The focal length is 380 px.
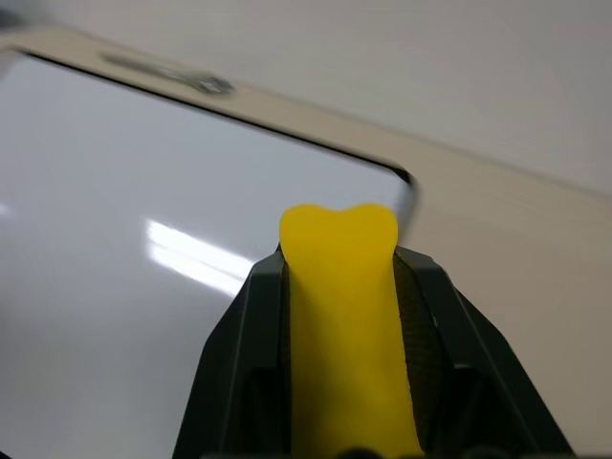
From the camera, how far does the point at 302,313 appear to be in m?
0.088

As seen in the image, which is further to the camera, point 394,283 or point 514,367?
point 394,283

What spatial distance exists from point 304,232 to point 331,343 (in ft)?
0.095

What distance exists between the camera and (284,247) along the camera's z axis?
0.315 ft

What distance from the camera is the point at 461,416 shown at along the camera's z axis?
64 millimetres

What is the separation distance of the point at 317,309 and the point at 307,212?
27 mm

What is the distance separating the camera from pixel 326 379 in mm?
81

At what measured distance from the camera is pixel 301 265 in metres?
0.093

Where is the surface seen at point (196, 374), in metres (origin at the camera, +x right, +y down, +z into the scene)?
(-0.017, 0.024, 0.062)

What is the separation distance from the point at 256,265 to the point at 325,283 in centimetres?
1.7

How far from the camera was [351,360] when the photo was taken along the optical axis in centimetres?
8.3

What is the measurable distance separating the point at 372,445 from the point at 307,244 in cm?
4.7

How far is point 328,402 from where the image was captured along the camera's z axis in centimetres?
7.8

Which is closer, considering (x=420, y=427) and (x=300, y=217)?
(x=420, y=427)

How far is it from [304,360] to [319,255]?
0.026 metres

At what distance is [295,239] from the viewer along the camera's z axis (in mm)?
97

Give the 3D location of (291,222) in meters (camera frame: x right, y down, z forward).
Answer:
(-0.003, -0.002, 0.100)

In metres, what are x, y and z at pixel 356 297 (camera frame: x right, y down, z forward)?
(0.013, 0.016, 0.090)

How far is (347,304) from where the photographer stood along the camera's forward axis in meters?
0.089
